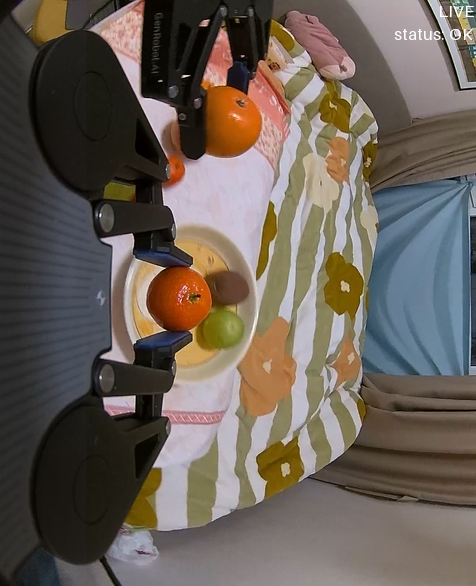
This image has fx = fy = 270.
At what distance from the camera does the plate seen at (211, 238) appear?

That's 34.8 centimeters.

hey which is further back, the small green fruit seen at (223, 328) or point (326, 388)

Point (326, 388) is the more distant one.

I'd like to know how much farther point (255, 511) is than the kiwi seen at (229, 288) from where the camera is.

Estimated 51.3 centimeters.

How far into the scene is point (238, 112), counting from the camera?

About 15.1 centimeters.

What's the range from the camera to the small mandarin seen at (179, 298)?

Close to 12.4 centimeters.

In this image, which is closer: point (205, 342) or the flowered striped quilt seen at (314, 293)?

Point (205, 342) sits closer.

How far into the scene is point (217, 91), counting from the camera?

I'd say 14.8 centimeters.

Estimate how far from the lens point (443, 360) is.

111.1 centimeters from the camera.

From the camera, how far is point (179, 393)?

It's roughly 32.9 centimeters from the lens.

